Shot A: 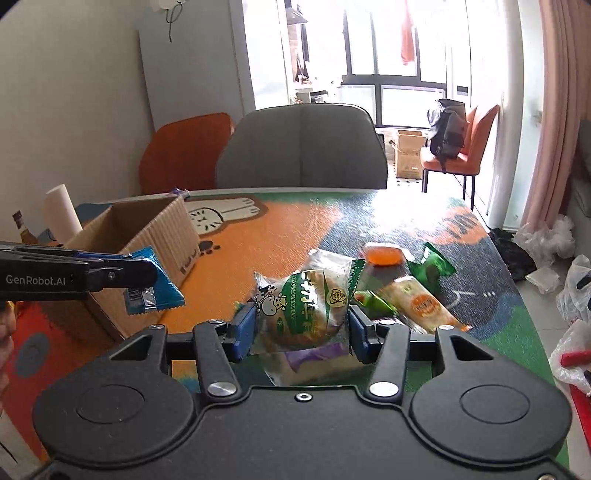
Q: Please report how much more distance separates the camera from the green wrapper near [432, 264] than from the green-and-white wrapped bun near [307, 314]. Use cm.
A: by 16.4 cm
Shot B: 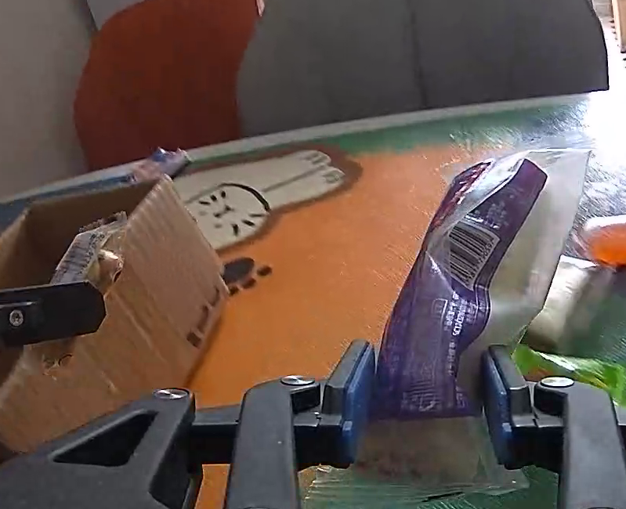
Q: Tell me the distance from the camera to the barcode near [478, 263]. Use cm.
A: Looks like 13.6 cm.
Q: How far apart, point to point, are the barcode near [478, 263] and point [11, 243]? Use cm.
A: I'd say 38.3 cm.
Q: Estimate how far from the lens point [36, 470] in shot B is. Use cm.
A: Around 6.9 cm.
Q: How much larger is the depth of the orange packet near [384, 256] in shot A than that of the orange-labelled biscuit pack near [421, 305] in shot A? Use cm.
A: It's 8.9 cm deeper.
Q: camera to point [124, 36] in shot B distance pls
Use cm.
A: 104.9 cm from the camera.
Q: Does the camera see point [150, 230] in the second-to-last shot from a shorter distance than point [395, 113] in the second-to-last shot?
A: yes
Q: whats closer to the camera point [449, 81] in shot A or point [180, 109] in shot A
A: Point [180, 109] in shot A, it seems.
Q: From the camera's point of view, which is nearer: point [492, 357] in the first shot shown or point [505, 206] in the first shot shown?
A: Point [492, 357] in the first shot shown, by the look of it.
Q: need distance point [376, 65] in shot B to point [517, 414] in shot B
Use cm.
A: 70.9 cm
